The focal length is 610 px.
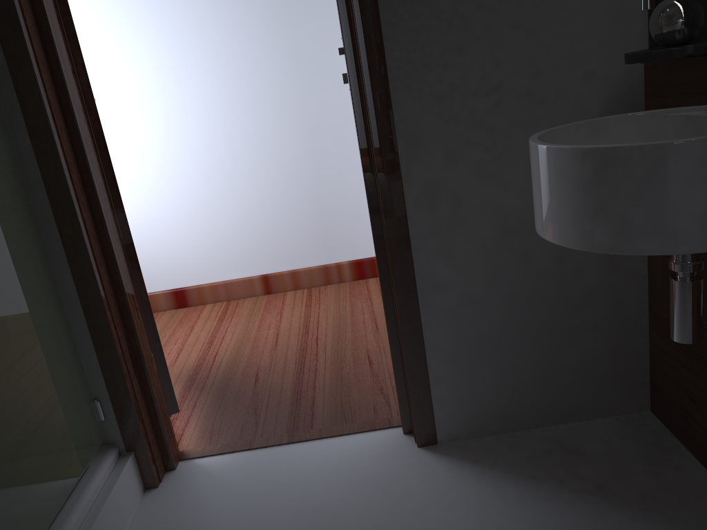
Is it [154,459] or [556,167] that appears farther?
[154,459]

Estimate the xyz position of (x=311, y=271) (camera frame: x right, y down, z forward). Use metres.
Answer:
(-0.22, 0.03, 3.21)

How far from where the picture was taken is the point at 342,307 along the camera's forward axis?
289 centimetres

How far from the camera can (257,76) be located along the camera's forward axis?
116 inches

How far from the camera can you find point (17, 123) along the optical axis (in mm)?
1451

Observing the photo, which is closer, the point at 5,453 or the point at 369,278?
the point at 5,453

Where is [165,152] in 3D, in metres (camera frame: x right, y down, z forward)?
(-0.93, -0.56, 3.04)

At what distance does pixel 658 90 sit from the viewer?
141cm

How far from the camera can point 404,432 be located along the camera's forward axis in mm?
1809

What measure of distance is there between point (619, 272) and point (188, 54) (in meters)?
2.22

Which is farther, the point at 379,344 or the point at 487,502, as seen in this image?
the point at 379,344

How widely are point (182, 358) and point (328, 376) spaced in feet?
2.43

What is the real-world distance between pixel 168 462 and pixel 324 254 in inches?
62.4

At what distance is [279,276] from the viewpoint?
3212 mm

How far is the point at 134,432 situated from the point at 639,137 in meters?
1.46

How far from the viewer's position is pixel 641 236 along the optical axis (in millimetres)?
907

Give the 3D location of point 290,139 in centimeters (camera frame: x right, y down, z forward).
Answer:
(-31, -62, 304)

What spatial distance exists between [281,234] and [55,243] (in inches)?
66.1

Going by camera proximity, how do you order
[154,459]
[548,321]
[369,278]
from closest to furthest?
[548,321] → [154,459] → [369,278]

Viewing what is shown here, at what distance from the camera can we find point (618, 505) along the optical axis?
1.40 metres

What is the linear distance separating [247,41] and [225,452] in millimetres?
1934

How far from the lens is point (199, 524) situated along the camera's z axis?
1570 millimetres

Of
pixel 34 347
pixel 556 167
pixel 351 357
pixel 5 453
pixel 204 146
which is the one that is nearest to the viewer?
pixel 556 167
